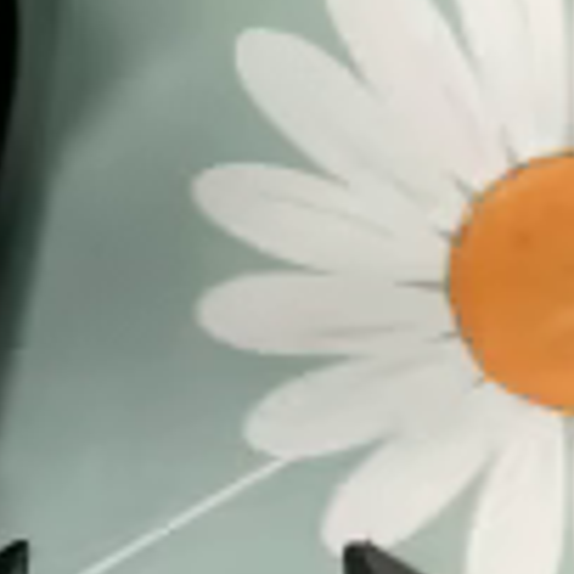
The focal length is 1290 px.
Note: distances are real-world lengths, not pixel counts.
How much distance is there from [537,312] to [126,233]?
70 millimetres

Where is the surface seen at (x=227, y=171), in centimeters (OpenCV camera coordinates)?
(-1.0, -1.9, 20.8)

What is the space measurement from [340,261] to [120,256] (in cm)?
4.0

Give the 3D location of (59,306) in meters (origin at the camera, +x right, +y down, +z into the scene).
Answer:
(-0.041, 0.003, 0.227)

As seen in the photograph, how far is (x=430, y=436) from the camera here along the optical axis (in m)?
0.21

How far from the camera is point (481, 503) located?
0.681ft

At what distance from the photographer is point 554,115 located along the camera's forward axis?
188 mm

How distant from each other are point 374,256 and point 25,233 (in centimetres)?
6.4

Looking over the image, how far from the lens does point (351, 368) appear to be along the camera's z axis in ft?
0.68

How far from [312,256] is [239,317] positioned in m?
0.02

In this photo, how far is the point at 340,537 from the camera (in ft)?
0.72

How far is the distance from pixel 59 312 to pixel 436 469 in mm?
72

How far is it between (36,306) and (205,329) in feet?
0.11

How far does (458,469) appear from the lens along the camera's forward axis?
0.679ft

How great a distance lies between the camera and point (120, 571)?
0.23 m

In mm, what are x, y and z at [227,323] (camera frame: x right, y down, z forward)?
(-10, 6, 217)

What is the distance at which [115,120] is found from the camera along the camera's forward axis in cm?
21.7

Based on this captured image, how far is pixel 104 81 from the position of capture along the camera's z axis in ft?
0.71
